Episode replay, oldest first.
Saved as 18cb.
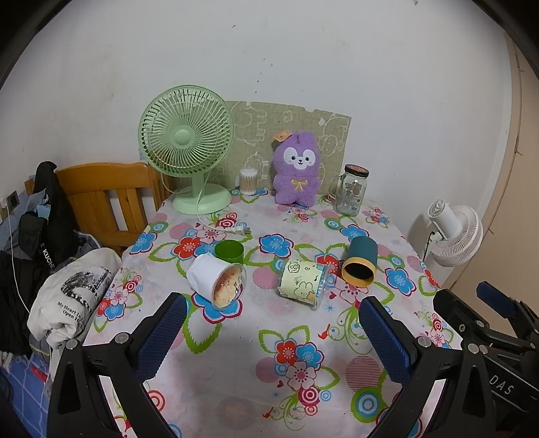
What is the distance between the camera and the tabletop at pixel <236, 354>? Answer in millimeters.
roughly 246 millimetres
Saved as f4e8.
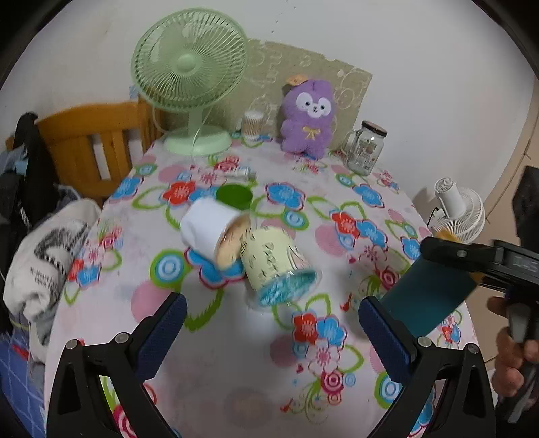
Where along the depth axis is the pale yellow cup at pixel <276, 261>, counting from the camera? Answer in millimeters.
roughly 189 millimetres
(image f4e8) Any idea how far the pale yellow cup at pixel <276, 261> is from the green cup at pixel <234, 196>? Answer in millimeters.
roughly 136 millimetres
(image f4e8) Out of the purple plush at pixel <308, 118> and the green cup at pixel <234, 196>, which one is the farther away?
the purple plush
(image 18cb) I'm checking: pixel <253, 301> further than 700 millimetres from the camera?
no
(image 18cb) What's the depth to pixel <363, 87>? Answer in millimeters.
roughly 483 millimetres
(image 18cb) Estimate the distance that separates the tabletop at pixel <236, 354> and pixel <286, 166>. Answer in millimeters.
roughly 479 millimetres
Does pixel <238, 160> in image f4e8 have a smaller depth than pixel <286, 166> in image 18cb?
yes
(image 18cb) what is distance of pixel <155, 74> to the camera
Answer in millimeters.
roughly 414 millimetres
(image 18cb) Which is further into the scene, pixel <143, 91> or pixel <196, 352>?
pixel <143, 91>
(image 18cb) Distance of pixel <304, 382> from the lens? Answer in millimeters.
roughly 217 millimetres
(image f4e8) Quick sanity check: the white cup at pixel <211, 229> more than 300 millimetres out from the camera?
no
